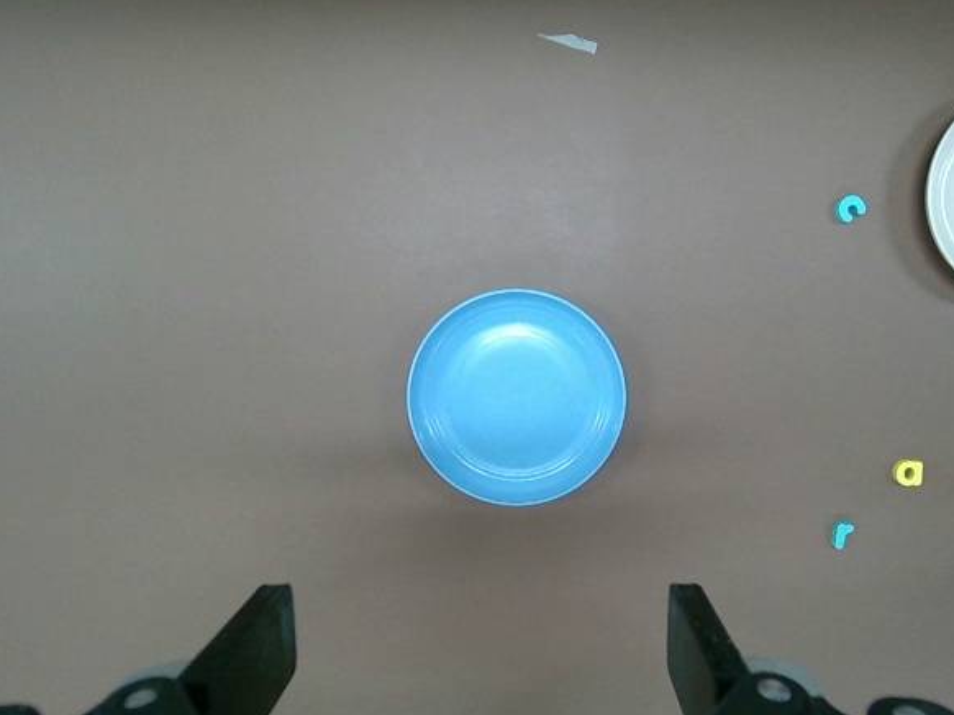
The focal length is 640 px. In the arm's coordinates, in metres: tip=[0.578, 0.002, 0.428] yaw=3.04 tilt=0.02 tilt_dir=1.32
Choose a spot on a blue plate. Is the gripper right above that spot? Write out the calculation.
Blue plate: pixel (515, 376)
Where the gripper would land: (513, 376)
Gap right in the image ~ 0.001 m
Gap up in the image ~ -0.001 m
Image right, in the arm's axes = (cos(yaw), sin(yaw)) = (cos(3.04), sin(3.04)) = (-0.995, 0.101)
Image up, in the arm's axes = (-sin(yaw), cos(yaw)) = (-0.101, -0.995)
Move = gap right * image right + gap up * image up = 0.001 * (-0.995, 0.101) + (-0.001) * (-0.101, -0.995) = (-0.001, 0.001) m
Target = tip + move = (0.578, 0.002) + (-0.001, 0.001) = (0.577, 0.003) m
Distance to move = sqrt((-0.001)**2 + 0.001**2) = 0.001 m
Lined up (within 0.02 m)? 0.001 < 0.02, so yes
